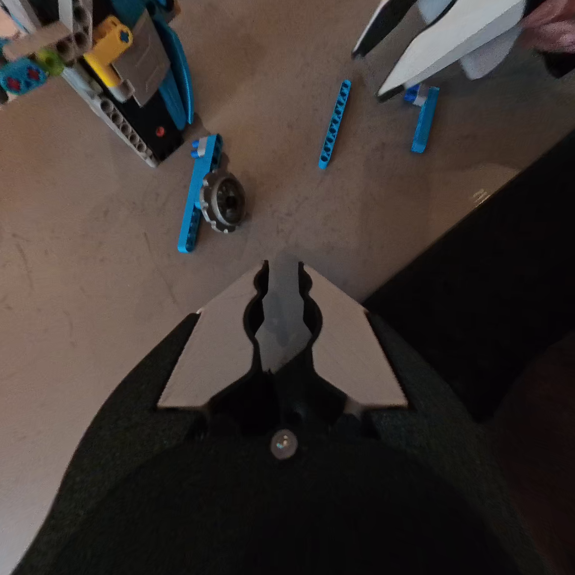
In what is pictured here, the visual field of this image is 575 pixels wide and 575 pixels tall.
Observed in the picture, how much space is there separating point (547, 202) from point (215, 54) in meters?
0.272

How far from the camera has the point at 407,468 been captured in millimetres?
48

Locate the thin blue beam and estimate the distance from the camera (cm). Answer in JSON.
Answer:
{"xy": [334, 124], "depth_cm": 18.3}

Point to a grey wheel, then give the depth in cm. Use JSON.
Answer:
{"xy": [222, 203], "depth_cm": 15.7}

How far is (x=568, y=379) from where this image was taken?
144 mm

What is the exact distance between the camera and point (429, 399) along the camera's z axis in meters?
0.064

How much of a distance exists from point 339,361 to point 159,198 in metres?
0.178

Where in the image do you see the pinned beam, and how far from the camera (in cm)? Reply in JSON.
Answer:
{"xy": [423, 119], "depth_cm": 18.5}

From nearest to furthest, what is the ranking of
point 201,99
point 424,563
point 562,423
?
point 424,563 → point 562,423 → point 201,99

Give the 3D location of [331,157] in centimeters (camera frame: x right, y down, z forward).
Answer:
(3.4, -10.1, 18.8)

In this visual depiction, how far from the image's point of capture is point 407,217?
183 millimetres

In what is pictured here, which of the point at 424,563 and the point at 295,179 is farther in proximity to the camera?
the point at 295,179

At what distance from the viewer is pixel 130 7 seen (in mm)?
111

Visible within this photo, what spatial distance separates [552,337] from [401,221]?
0.390 feet

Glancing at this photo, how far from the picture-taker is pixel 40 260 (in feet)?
0.568

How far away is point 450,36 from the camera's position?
0.122 m

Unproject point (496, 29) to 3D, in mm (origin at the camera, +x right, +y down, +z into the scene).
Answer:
(101, -125, 116)

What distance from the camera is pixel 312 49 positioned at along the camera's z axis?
19.9cm

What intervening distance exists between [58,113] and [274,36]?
0.182 metres

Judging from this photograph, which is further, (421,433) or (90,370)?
(90,370)
